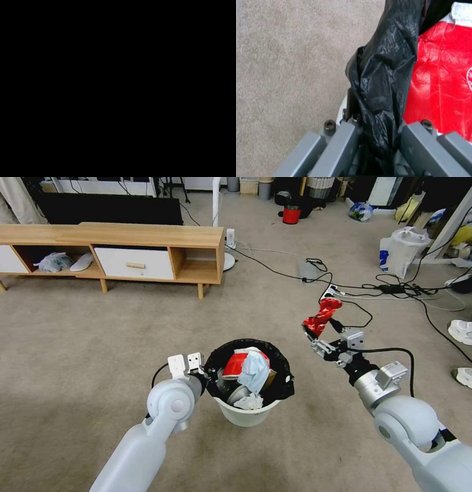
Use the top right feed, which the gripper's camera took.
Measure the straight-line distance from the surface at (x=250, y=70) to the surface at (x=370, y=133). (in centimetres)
42.8 centimetres

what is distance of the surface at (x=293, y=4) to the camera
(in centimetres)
49.1 centimetres

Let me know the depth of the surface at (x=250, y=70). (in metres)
0.387 metres

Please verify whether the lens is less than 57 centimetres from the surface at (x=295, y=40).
Yes

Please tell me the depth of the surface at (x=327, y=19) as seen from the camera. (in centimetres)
52.6 centimetres

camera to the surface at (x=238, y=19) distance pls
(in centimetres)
41.3 centimetres

